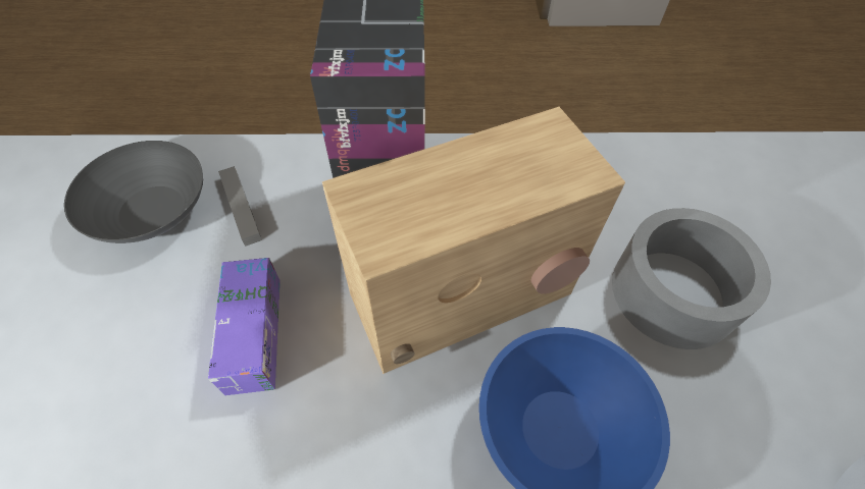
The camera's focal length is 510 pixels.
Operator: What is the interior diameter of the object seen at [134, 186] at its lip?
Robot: ~10.6 centimetres.
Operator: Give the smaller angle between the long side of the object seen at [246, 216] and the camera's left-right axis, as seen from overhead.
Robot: ~64°.
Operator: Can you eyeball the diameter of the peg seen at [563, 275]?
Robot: ~4.1 centimetres.
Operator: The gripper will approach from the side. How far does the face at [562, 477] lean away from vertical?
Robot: ~44°.
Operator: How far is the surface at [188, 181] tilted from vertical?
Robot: ~49°.
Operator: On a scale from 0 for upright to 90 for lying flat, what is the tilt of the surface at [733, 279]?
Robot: ~0°.
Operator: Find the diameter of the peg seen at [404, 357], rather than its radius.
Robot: ~1.5 centimetres.
